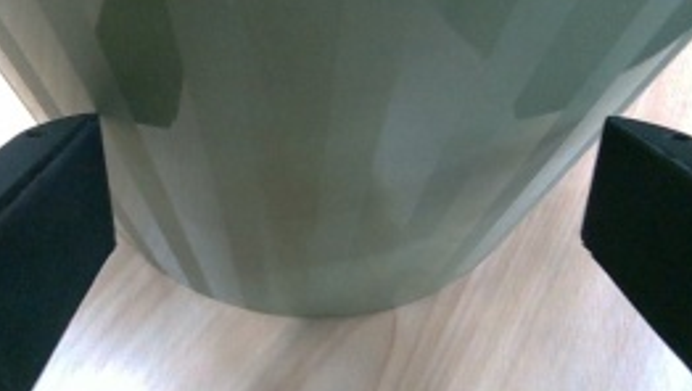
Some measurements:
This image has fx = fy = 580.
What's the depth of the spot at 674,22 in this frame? 0.094 metres.
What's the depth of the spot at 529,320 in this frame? 0.174 metres.
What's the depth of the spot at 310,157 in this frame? 0.102 metres.
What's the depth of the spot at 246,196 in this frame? 0.114 metres.
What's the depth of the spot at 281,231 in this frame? 0.124 metres.
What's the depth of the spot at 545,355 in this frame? 0.169 metres.
